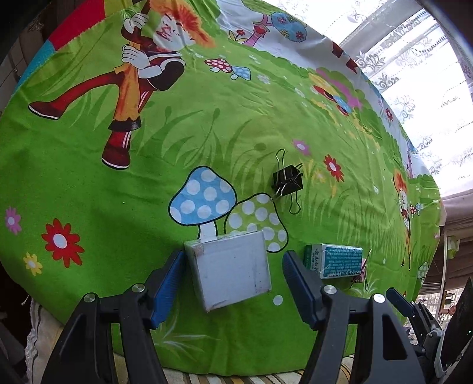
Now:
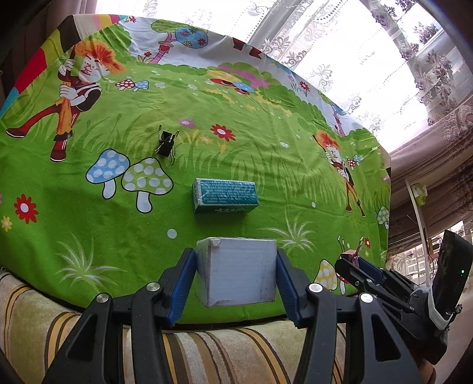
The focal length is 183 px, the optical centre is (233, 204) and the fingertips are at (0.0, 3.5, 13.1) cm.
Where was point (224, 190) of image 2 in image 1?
[342, 261]
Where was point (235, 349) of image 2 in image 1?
out of view
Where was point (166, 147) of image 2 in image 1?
[290, 188]
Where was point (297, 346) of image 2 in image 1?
out of view
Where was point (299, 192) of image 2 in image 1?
[379, 247]
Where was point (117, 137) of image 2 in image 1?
[217, 149]
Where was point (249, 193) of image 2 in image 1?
[358, 263]
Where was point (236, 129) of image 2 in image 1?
[344, 165]
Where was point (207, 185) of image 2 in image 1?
[330, 254]
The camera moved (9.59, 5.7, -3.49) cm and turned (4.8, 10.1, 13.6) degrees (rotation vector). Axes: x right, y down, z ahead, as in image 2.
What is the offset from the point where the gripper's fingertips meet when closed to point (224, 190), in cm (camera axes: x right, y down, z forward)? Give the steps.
Match in image 1: (342, 261)
Lens distortion: too large to triangulate
Depth ≈ 19.0 cm
Right of the camera = (x - centre x) · depth / focal length = (224 - 233) · 19.0 / 183 = -0.9 cm
Down from the camera = (y - centre y) · depth / focal length = (190 - 204) · 19.0 / 183 = -1.5 cm
From the fingertips = (right, down, depth) - fingertips = (-0.9, -1.5, 19.0) - (0.0, 3.5, 13.1) = (-0.9, -5.0, 5.9) cm
Between the fingers? no
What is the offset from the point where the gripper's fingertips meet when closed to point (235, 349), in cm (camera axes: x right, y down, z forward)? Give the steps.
Match in image 1: out of view, so can't triangulate
Depth ≈ 11.5 cm
Right of the camera ≈ 0.2 cm
Down from the camera ≈ 12.0 cm
From the fingertips = (right, down, depth) - fingertips = (0.2, 12.0, 11.5) - (0.0, 3.5, 13.1) = (0.2, 8.5, -1.6) cm
Between the fingers? no
